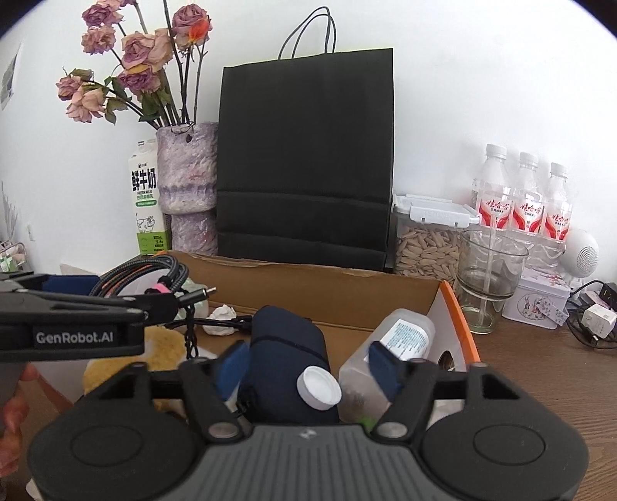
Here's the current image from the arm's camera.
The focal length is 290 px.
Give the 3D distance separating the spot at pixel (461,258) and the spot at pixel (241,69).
About 39.8 cm

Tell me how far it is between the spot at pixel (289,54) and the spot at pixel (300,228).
About 31.2 cm

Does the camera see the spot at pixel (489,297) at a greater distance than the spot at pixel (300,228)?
No

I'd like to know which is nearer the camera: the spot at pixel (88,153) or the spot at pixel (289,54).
The spot at pixel (289,54)

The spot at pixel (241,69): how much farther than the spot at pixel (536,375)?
About 10.4 cm

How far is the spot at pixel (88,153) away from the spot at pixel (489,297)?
About 99.2 cm

